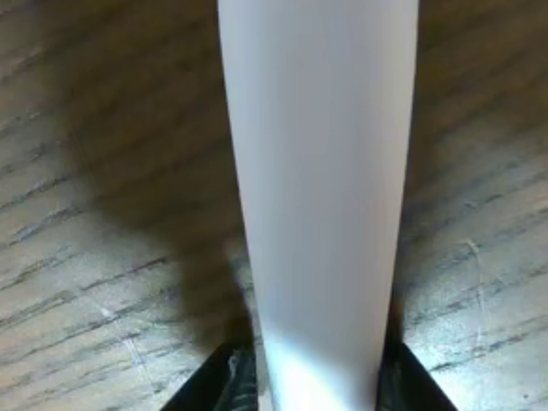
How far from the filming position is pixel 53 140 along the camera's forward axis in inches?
3.15

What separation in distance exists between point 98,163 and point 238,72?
0.02 meters

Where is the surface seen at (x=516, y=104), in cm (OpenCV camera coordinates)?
(3.1, -1.3, 7.4)

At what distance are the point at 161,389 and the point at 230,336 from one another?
0.02 m

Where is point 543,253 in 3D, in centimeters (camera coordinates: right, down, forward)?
(3.8, 0.7, 8.4)

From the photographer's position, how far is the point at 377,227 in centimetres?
8.2

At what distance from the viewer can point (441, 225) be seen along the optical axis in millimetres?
83

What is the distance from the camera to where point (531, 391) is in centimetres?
9.6

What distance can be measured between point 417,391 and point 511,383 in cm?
2.9

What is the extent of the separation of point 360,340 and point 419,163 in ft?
0.09

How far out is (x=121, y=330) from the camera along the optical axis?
0.09 meters

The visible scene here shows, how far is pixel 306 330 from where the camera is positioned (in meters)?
0.09

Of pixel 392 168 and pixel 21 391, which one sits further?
pixel 21 391

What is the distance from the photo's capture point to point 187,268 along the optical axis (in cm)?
8.8

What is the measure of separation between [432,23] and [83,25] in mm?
41

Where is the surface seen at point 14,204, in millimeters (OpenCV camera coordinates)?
(-35, 0, 85)

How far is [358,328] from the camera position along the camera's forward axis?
0.291 ft

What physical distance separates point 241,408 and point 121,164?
37 millimetres

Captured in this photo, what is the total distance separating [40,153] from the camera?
81 millimetres

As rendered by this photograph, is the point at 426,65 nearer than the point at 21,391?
Yes
